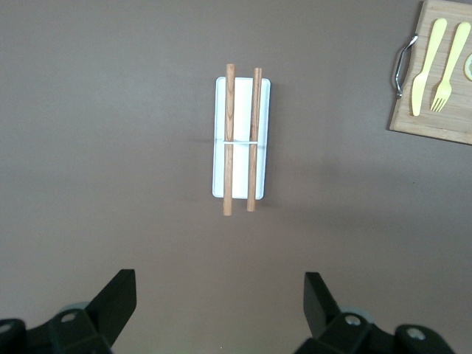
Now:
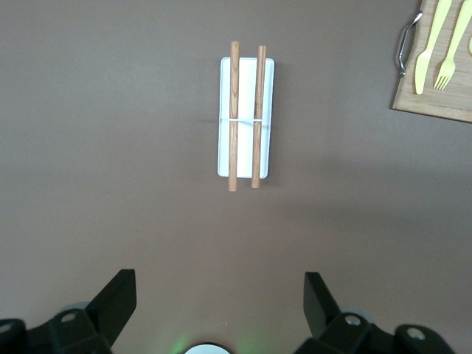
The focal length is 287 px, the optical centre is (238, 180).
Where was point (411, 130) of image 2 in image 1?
[409, 151]
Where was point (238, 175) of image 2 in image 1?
[233, 196]
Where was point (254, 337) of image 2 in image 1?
out of view
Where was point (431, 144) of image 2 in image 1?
[429, 165]
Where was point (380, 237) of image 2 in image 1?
[378, 258]
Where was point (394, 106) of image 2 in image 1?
[391, 127]
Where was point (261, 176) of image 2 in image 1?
[257, 197]
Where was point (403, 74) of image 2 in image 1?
[400, 95]
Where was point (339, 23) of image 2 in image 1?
[335, 45]
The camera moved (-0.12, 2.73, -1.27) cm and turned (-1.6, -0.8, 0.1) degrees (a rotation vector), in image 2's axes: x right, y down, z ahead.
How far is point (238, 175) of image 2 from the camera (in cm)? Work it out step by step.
Match in image 1: (233, 196)
Lens distortion: small
Corrected for the turn = (233, 196) rotated by (1.6, 0.8, -0.1) degrees = (237, 188)
Parallax in y = 188 - 175 = 13 px
Pixels from centre = 188 - 180 = 8 px
Depth = (focal length * move down - pixels from centre * move ahead) / parallax = (287 * 2.73 - 8 * (-1.27)) / 13 = (783.51 - (-10.16)) / 13 = 793.67 / 13 = 61.1 cm
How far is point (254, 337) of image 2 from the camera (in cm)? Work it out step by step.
Match in image 1: out of view, so can't triangulate
Depth by eye: about 69.6 cm
